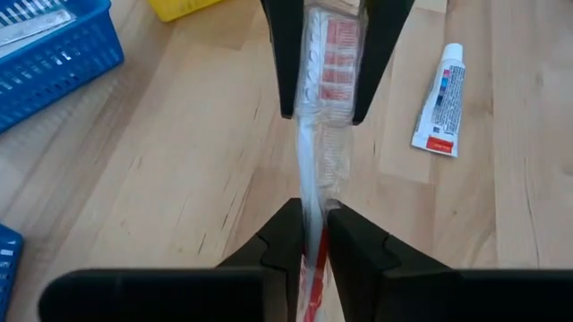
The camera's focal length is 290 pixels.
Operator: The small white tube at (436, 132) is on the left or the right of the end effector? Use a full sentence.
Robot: Aligning the TCP with the small white tube at (436, 132) requires a shift to the right.
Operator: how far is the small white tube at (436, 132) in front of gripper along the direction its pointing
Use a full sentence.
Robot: The gripper's remaining advance to be level with the small white tube at (436, 132) is 132 mm.
